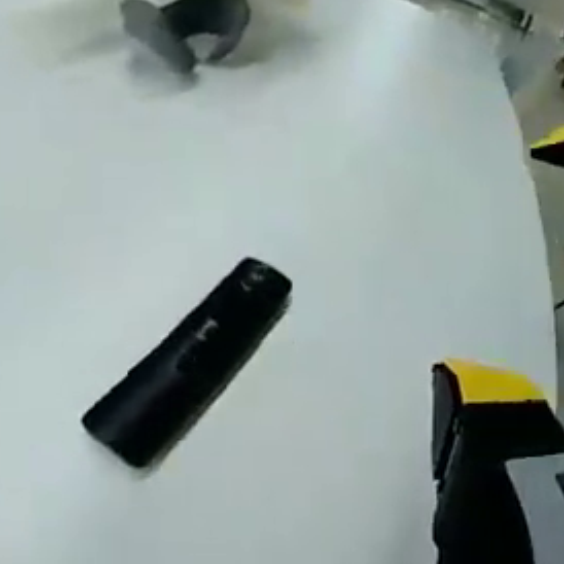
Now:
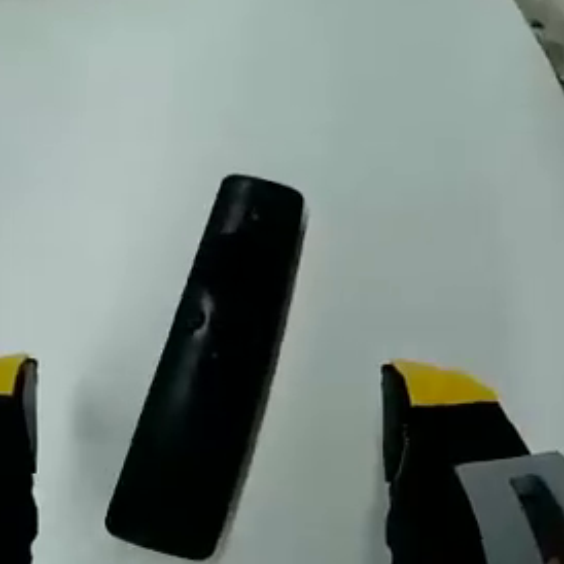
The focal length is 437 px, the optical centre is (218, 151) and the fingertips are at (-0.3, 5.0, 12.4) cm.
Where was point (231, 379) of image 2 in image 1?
[203, 372]
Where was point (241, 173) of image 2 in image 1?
[255, 258]
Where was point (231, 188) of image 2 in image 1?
[245, 265]
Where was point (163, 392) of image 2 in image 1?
[158, 359]
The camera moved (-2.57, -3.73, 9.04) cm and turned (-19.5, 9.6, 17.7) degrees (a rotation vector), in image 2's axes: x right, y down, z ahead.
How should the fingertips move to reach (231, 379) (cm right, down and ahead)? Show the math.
In image 1: (203, 372)
Lens distortion: large, but it has little effect on this depth
With the camera's turn undone = (203, 372) rotated by (19.5, -9.6, -17.7) degrees = (175, 216)
Shift in y = 216 - 379 = -163 px
Pixels from centre = 216 - 151 = 65 px
Depth = (focal length * move down - pixels from centre * move ahead) / shift = (437 * (-3.73) - 65 * 9.04) / (-163) = (-1630.01 - 587.6) / (-163) = -2217.61 / (-163) = 13.6 cm
Right of the camera ≈ 0.5 cm
Down from the camera ≈ 7.9 cm
From the fingertips = (right, down, depth) - fingertips = (0.5, 7.9, 13.6) - (-0.3, 5.0, 12.4) = (0.8, 2.9, 1.2) cm
Between the fingers? no
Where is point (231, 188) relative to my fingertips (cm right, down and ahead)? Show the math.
In image 1: (245, 265)
Lens distortion: small
With the camera's turn undone = (245, 265) rotated by (19.5, -9.6, -17.7) degrees = (182, 114)
Shift in y = 114 - 188 = -74 px
Pixels from centre = 114 - 151 = -37 px
Depth = (focal length * move down - pixels from centre * move ahead) / shift = (437 * (-3.73) - (-37) * 9.04) / (-74) = (-1630.01 - (-334.48)) / (-74) = -1295.53 / (-74) = 17.5 cm
Right of the camera = (x - centre x) * depth / focal length = (231 - 218) * 17.5 / 437 = 0.5 cm
Down from the camera = (y - centre y) * depth / focal length = (188 - 151) * 17.5 / 437 = 1.5 cm
From the fingertips = (right, down, depth) - fingertips = (0.5, 1.5, 17.5) - (-0.3, 5.0, 12.4) = (0.8, -3.5, 5.1) cm
Between the fingers? no
